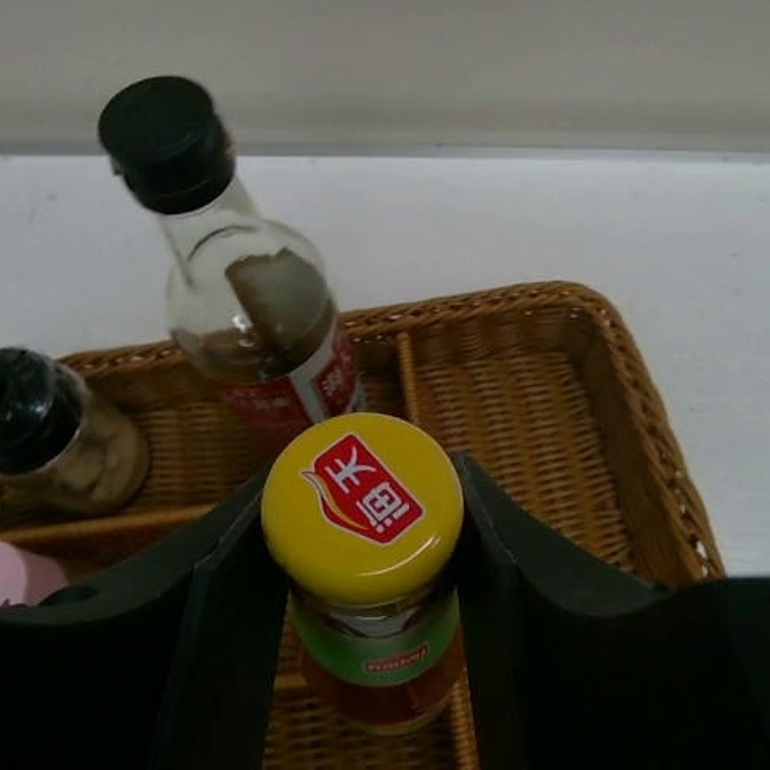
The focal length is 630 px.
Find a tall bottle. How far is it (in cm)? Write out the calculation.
Pixel: (251, 305)
Endpoints: (169, 280), (298, 232)
Size in pixels = sqrt((298 - 169)**2 + (280 - 232)**2) = 138 px
True size ~ 4.9 cm
Depth = focal length * true size / size in pixels = 630 * 4.9 / 138 = 22.4 cm
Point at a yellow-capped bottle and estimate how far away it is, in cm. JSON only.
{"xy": [361, 496], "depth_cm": 10.5}
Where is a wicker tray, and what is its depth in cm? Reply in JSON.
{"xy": [525, 377], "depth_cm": 39.5}
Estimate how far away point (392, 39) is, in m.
0.439
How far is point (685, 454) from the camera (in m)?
0.374
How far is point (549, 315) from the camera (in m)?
0.370
